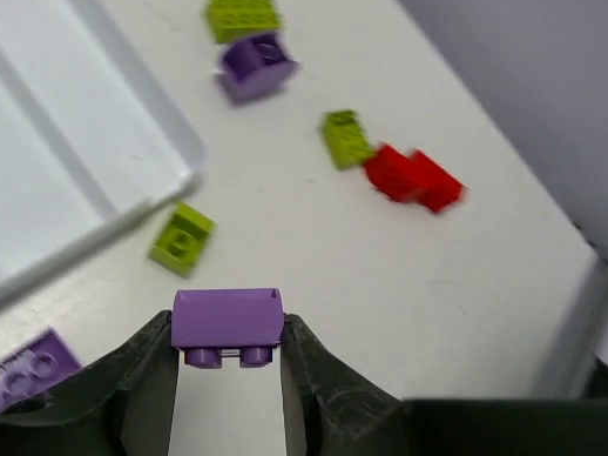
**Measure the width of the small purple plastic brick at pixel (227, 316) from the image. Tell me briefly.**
I'd put it at 20 mm.

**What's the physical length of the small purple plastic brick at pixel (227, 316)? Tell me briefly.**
31 mm or so.

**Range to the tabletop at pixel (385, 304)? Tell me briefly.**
Maybe 398 mm.

